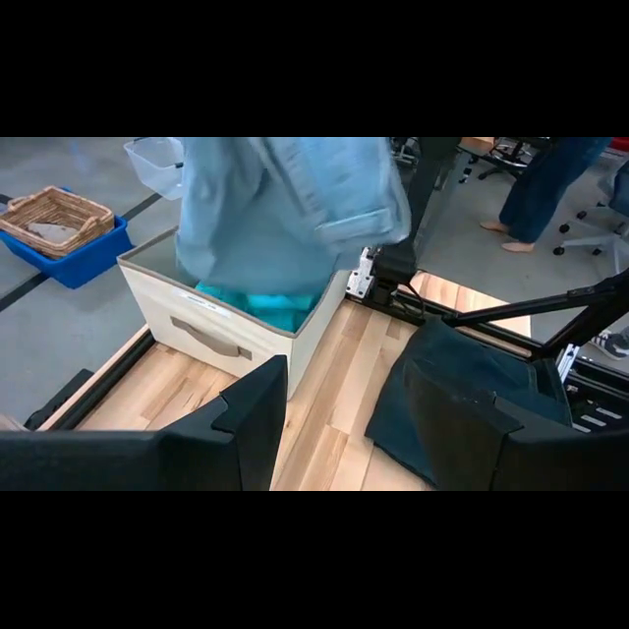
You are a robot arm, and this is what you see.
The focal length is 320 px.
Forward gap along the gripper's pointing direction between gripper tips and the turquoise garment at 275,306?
13.9 in
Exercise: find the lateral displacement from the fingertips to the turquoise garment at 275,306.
left by 2.9 in
